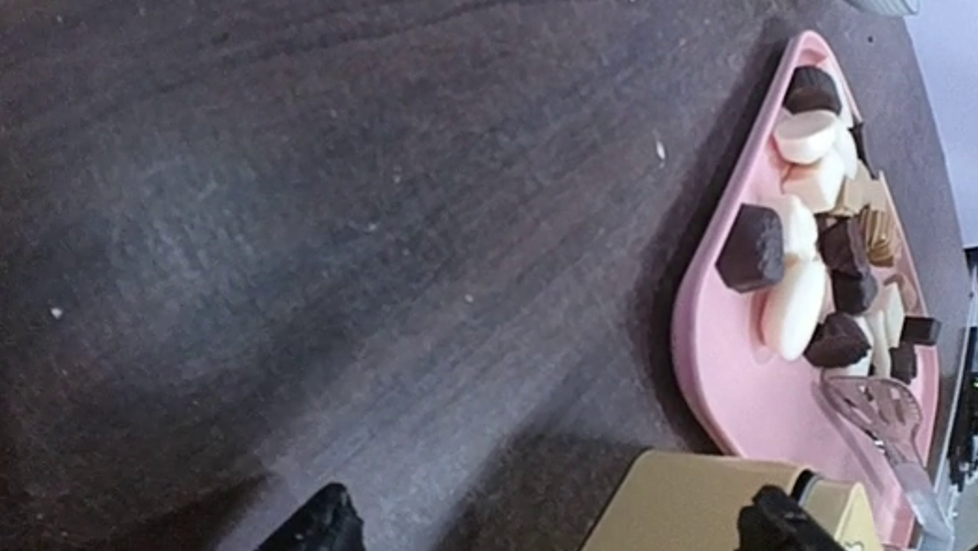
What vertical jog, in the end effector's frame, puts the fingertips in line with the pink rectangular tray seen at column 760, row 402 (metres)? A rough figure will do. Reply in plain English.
Move the gripper 0.08 metres down.
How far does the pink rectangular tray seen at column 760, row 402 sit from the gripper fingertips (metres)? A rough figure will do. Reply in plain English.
Approximately 0.15 metres.
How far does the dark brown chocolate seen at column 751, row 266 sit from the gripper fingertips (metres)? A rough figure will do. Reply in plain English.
Approximately 0.14 metres.
